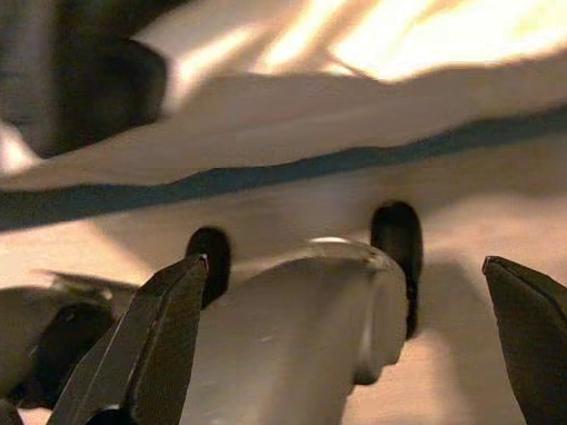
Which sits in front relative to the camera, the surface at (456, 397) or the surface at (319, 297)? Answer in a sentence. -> Of the surface at (456, 397) and the surface at (319, 297), the shallower in depth is the surface at (319, 297).
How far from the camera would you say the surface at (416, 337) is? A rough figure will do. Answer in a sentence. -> Relative to the camera, the surface at (416, 337) sits at a depth of 61 cm.
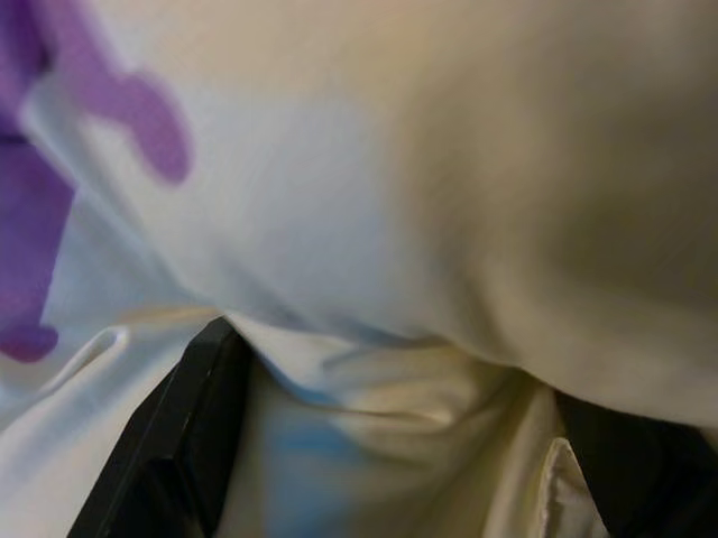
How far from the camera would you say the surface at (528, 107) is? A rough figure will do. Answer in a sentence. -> Relative to the camera, the surface at (528, 107) sits at a depth of 7 cm.
